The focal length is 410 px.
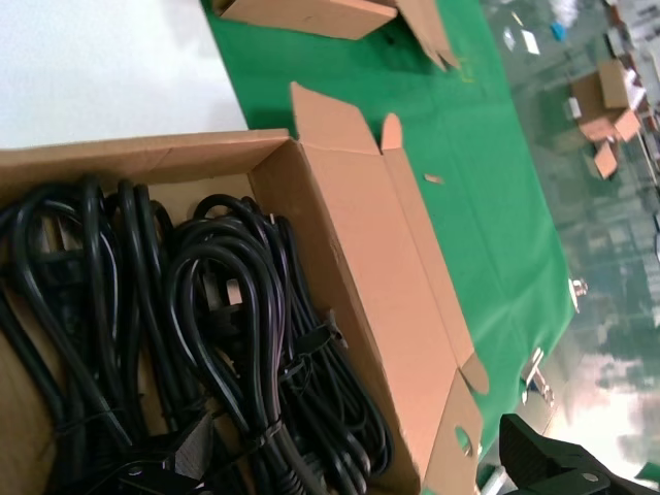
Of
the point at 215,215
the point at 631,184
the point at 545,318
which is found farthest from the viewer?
the point at 631,184

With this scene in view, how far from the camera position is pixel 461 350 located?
0.427 m

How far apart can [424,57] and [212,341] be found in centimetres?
46.4

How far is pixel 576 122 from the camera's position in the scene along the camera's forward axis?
11.529ft

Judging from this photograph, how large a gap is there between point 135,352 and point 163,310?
0.081 ft

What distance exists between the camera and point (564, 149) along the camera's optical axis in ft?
10.667

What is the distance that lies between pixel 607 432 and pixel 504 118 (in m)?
3.016

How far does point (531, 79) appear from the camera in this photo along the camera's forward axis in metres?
3.021

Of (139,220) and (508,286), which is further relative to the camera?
(508,286)

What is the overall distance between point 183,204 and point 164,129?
0.050 meters

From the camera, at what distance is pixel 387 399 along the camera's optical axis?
266mm

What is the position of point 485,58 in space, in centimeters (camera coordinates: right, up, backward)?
(24.7, 31.1, -64.8)

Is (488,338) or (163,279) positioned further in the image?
(488,338)

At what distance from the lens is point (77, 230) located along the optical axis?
18.9 centimetres

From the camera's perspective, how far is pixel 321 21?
351mm

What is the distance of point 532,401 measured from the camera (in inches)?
20.67

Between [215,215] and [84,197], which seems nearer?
[84,197]

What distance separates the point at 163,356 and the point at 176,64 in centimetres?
18.9

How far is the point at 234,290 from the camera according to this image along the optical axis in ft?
0.713

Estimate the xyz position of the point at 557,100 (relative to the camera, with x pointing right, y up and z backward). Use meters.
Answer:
(1.874, 1.247, -3.331)

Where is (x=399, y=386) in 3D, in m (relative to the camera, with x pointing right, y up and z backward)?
(0.047, -0.094, -0.280)

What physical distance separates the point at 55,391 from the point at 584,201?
12.989 feet

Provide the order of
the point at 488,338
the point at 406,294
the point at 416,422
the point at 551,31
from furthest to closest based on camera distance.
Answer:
1. the point at 551,31
2. the point at 488,338
3. the point at 406,294
4. the point at 416,422
